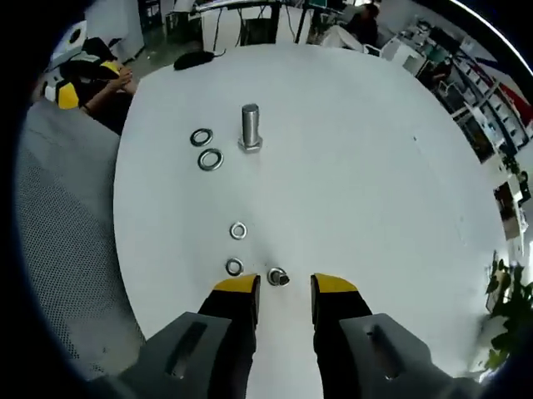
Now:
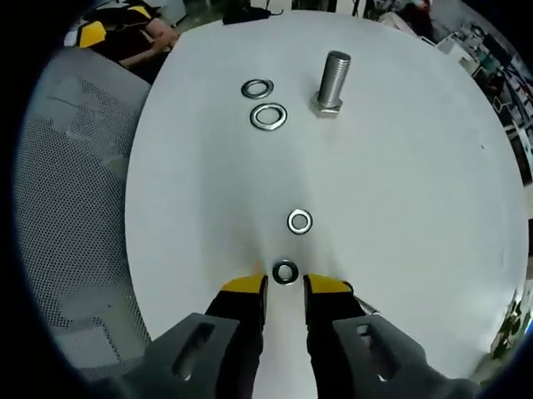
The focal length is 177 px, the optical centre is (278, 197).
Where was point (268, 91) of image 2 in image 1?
[210, 138]
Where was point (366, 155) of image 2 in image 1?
[284, 175]
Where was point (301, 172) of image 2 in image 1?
[236, 197]
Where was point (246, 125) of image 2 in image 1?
[196, 168]
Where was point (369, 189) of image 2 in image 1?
[288, 199]
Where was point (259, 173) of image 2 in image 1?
[208, 202]
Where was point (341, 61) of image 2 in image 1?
[251, 113]
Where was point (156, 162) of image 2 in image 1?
[135, 203]
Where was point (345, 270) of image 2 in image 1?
[279, 260]
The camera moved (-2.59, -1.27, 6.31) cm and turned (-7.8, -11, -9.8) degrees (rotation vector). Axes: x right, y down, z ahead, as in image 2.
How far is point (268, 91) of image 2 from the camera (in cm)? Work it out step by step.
Match in image 1: (210, 138)
Lens distortion: too large to triangulate
Estimated depth ≈ 16.8 cm
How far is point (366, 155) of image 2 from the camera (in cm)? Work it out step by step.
Match in image 1: (284, 175)
Lens distortion: too large to triangulate
Estimated depth ≈ 14.7 cm
